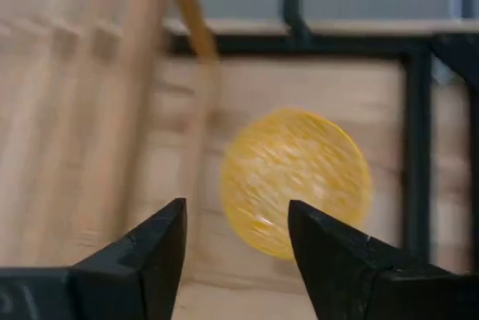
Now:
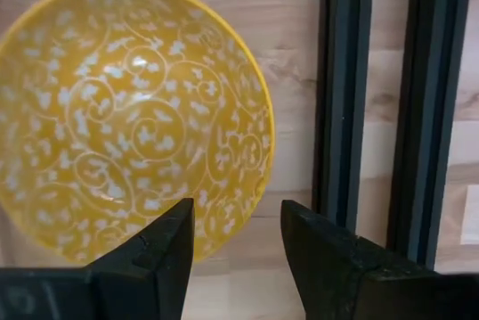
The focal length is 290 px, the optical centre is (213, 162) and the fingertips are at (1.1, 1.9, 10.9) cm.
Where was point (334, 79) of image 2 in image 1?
[411, 172]
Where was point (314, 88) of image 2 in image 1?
[398, 176]
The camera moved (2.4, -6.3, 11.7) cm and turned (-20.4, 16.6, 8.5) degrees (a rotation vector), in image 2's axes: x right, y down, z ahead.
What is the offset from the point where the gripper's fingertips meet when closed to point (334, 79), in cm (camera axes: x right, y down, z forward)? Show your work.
In image 1: (411, 172)
Lens distortion: small
Without the rotation = (411, 172) rotated by (20.4, -16.6, -8.5) degrees = (306, 49)
Parallax in y = 49 - 79 = -30 px
Pixels from centre = 49 - 162 = -113 px
Depth = (focal length * move down - pixels from centre * move ahead) / parallax = (290 * (-6.3) - (-113) * 11.7) / (-30) = (-1827 - (-1322.1)) / (-30) = -504.9 / (-30) = 16.8 cm
Right of the camera = (x - centre x) * depth / focal length = (334 - 213) * 16.8 / 290 = 7.0 cm
Down from the camera = (y - centre y) * depth / focal length = (79 - 162) * 16.8 / 290 = -4.8 cm
From the fingertips = (right, down, depth) - fingertips = (7.0, -4.8, 16.8) - (1.1, 1.9, 10.9) = (5.9, -6.7, 5.9) cm
Between the fingers? no
